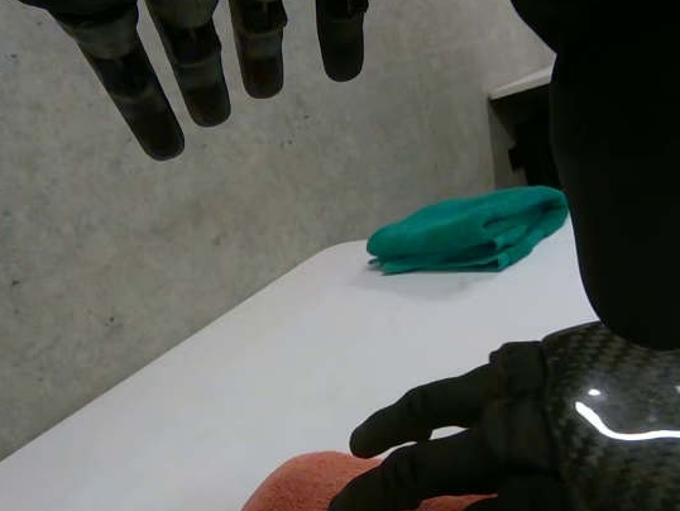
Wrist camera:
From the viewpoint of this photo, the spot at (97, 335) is sixty-three centimetres away.
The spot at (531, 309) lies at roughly forty-five centimetres from the camera.
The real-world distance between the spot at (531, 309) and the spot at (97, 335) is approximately fifty-two centimetres.
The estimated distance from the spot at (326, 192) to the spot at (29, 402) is sixty-one centimetres.
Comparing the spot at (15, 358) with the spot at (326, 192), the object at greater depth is the spot at (326, 192).
